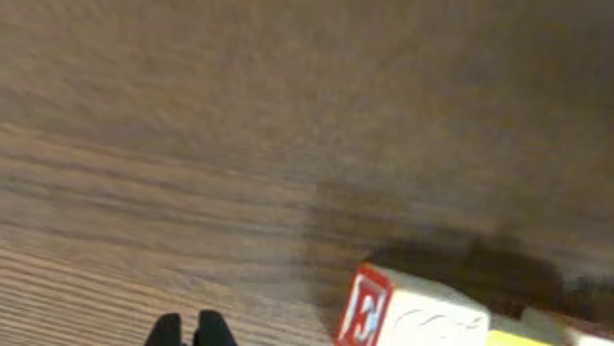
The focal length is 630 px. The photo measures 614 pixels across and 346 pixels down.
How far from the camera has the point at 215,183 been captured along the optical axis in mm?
209

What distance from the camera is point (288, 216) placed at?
8.51 inches

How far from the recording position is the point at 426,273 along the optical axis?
0.756 ft

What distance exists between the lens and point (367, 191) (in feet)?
0.732

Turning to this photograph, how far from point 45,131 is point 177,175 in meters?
0.046

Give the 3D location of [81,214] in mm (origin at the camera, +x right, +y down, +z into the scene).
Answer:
(-74, 14, 197)

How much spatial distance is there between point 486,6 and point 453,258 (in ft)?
0.294

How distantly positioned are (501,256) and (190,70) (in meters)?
0.128

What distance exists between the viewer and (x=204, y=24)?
0.672 feet

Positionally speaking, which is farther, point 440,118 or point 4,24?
point 440,118

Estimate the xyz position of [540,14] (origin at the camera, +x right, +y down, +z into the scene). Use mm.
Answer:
(82, -57, 237)

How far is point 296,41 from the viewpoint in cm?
21.4

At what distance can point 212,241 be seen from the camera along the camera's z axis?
0.688 ft

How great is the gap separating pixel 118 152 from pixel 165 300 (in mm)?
52

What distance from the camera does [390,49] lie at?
22.3 cm

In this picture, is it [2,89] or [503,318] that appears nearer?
[2,89]

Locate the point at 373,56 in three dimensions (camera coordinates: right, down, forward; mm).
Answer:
(22, -41, 221)

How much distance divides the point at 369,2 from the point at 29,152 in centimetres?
12.6

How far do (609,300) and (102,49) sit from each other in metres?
0.201

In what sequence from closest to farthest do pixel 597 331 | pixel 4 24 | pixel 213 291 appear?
pixel 4 24
pixel 213 291
pixel 597 331

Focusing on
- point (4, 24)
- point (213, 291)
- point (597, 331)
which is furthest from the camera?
point (597, 331)

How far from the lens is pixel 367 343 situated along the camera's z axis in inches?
7.92

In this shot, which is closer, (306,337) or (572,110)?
(306,337)
